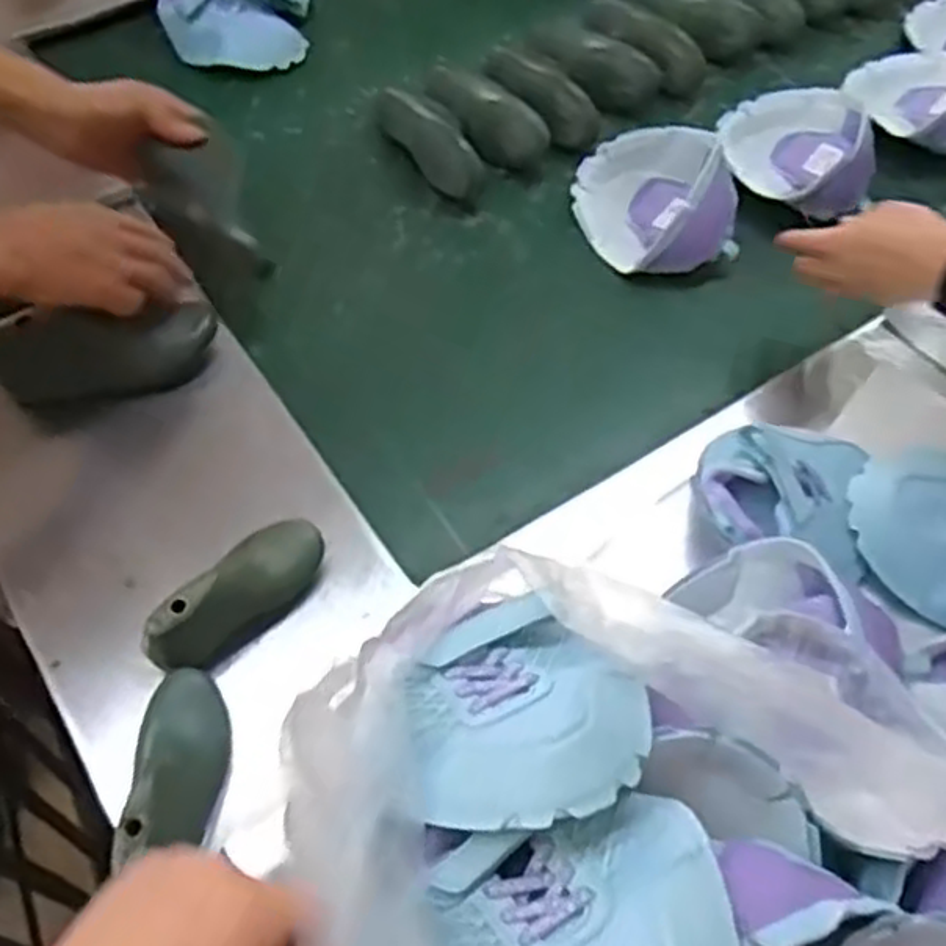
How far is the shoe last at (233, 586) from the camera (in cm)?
66.8
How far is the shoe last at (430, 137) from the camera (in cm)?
98.0
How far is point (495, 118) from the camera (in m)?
0.982
